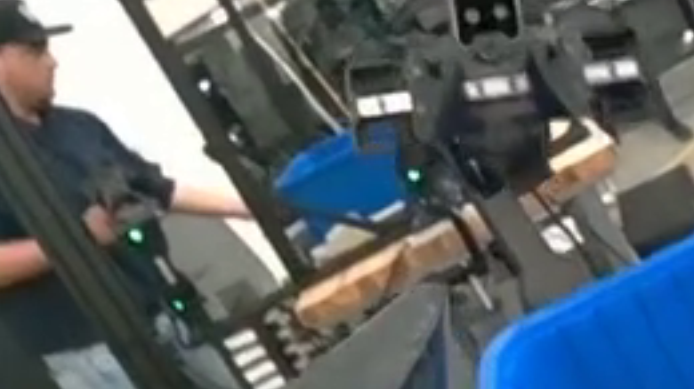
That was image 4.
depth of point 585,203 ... 185cm
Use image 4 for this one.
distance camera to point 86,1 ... 330cm
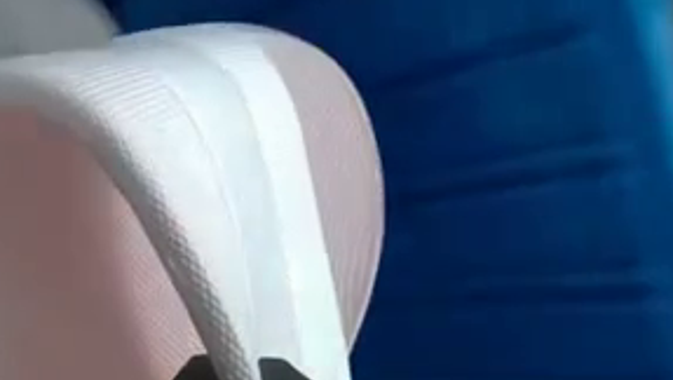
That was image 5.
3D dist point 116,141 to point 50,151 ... 4cm
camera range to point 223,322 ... 9cm
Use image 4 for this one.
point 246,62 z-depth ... 409cm
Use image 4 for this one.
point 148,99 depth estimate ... 316cm
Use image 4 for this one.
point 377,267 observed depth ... 191cm
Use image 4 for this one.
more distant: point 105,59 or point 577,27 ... point 105,59
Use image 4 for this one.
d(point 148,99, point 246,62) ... 99cm
